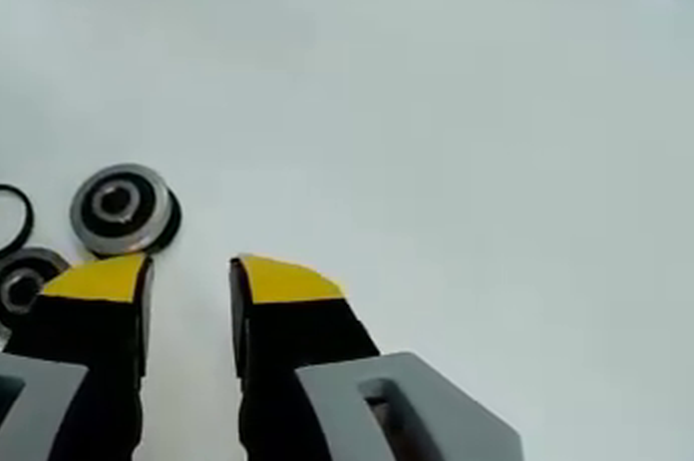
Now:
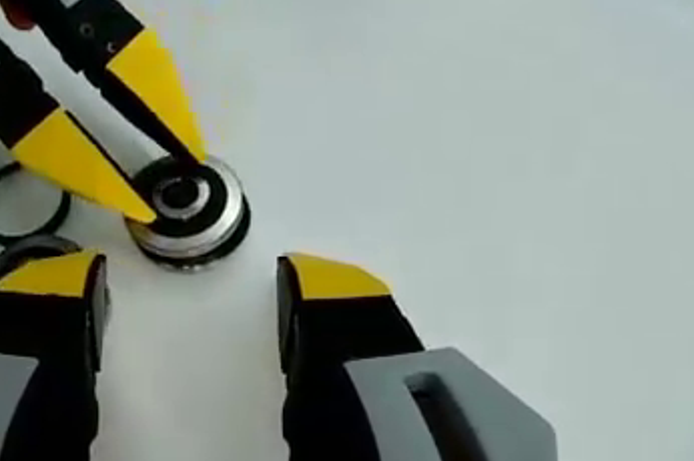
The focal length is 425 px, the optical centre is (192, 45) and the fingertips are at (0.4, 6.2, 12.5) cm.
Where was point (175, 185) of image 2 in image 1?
[113, 192]
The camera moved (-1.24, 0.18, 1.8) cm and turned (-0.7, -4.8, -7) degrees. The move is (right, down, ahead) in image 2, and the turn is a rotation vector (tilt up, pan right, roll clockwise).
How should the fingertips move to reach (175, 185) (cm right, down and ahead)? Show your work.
In image 1: (113, 192)
Lens distortion: too large to triangulate
Estimated depth ≈ 14.1 cm
Right of the camera ≈ -0.6 cm
Down from the camera ≈ 4.8 cm
From the fingertips = (right, down, depth) - fingertips = (-0.6, 4.8, 14.1) - (0.4, 6.2, 12.5) = (-1.0, -1.4, 1.6) cm
Would the fingertips close on that exact spot? no
